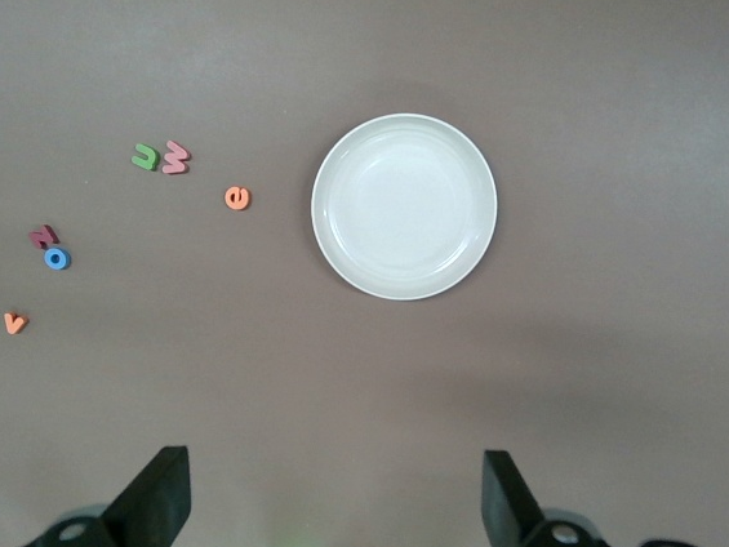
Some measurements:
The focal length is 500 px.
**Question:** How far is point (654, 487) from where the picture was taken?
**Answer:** I'd estimate 60.9 cm.

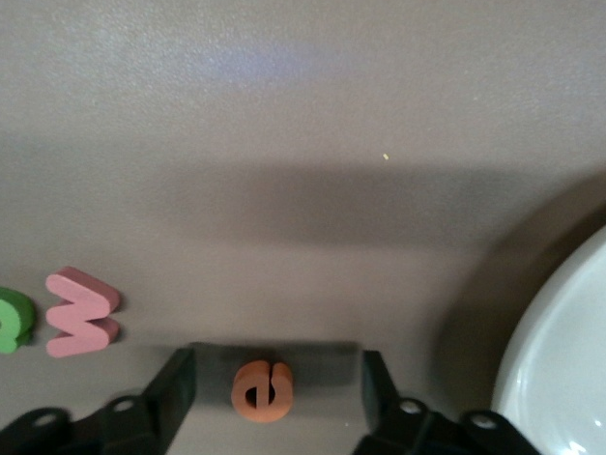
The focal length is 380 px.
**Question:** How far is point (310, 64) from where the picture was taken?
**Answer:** I'd estimate 12.8 cm.

